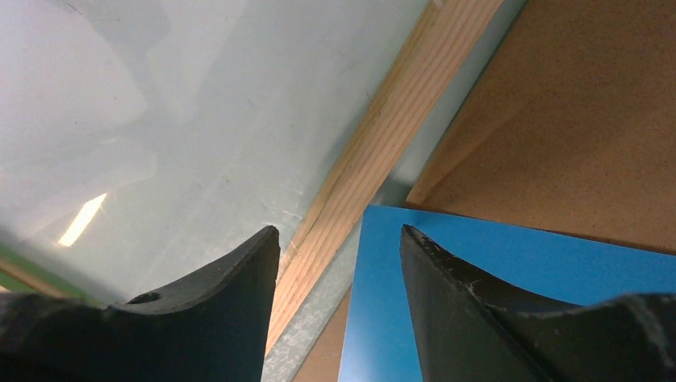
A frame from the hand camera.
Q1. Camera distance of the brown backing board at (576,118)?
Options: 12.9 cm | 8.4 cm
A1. 12.9 cm

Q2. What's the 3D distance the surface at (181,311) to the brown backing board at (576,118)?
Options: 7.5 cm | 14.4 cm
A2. 14.4 cm

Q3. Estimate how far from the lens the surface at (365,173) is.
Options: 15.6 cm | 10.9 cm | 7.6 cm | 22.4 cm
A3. 15.6 cm

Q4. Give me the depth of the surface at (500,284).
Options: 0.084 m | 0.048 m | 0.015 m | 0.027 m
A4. 0.084 m

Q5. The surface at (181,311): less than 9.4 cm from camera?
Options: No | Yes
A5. Yes

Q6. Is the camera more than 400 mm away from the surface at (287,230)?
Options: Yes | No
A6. No

